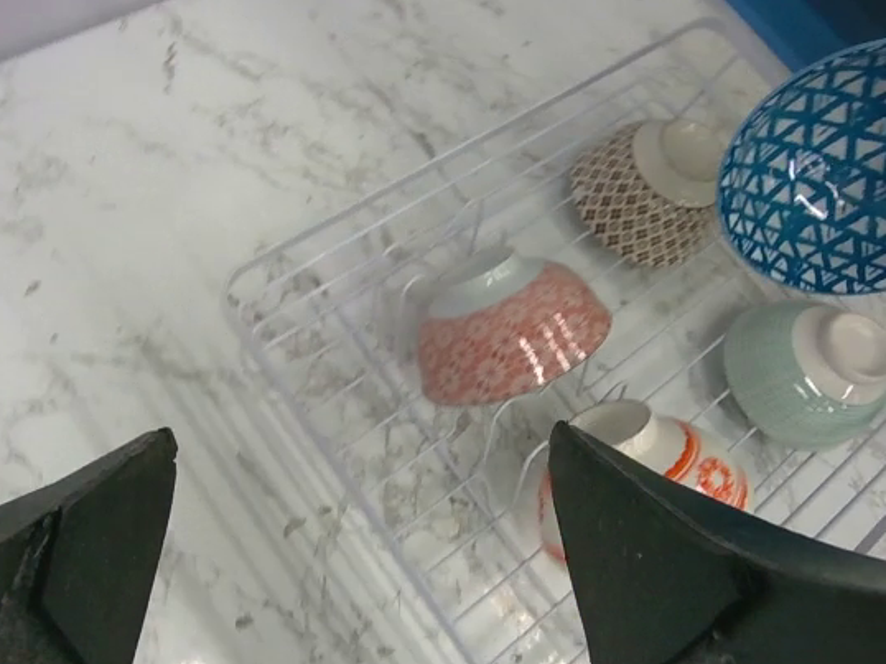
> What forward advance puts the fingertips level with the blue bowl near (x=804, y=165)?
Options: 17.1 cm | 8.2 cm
17.1 cm
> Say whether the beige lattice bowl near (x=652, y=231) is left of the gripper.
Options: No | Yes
No
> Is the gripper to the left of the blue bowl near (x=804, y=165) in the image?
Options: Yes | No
Yes
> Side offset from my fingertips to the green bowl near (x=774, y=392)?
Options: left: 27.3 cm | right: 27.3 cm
right: 27.3 cm
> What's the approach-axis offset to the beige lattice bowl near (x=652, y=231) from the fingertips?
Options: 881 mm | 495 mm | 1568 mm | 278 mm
278 mm
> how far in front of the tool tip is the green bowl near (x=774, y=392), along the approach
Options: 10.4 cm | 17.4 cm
17.4 cm
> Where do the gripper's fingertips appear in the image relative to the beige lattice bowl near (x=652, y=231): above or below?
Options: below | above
below
